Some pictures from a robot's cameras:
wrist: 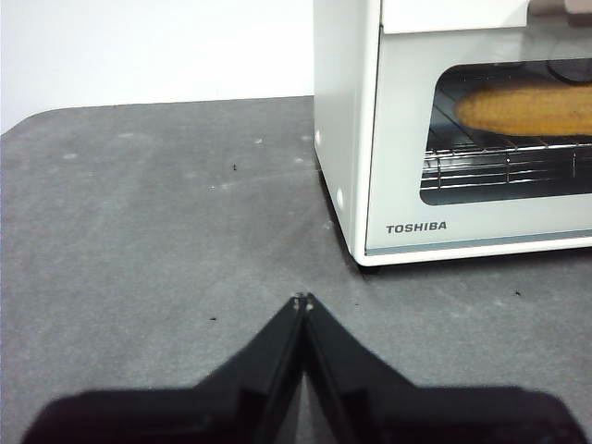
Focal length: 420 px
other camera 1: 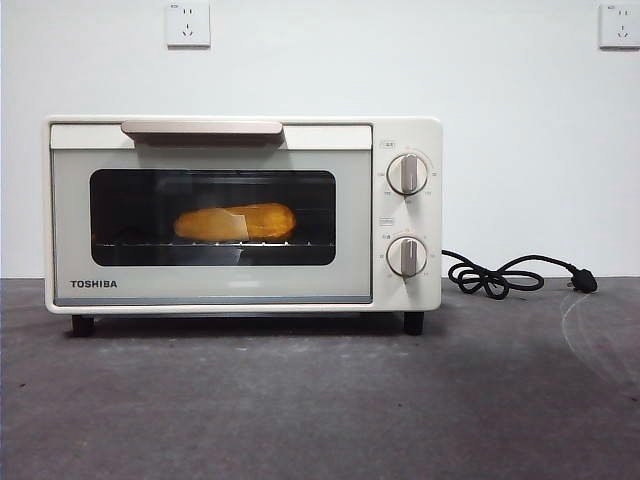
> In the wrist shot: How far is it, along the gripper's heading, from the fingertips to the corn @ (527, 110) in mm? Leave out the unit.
141
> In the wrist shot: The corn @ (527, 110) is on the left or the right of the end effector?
right
